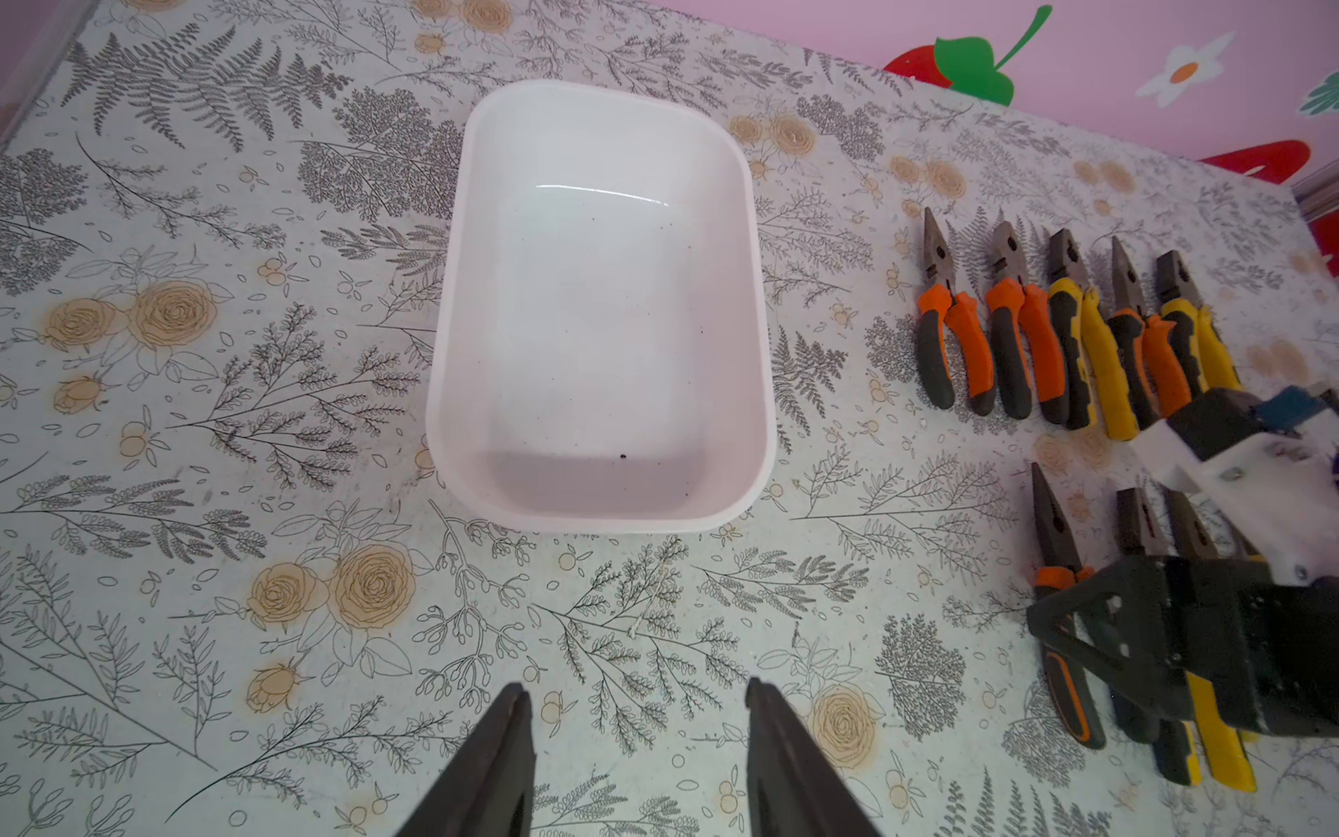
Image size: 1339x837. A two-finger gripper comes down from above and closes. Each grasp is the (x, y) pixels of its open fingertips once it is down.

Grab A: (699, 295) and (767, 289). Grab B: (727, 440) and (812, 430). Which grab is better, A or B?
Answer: A

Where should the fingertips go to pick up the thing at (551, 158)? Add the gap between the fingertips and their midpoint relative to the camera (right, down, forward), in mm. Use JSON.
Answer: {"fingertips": [[687, 292], [780, 316]], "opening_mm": 57, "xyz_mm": [47, -70, 273]}

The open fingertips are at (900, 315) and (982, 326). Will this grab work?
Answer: Yes

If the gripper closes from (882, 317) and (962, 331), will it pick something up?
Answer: No

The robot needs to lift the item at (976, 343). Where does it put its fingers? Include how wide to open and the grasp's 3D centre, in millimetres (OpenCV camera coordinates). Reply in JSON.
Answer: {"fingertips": [[902, 299], [982, 319]], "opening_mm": 64, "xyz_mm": [210, -85, 340]}

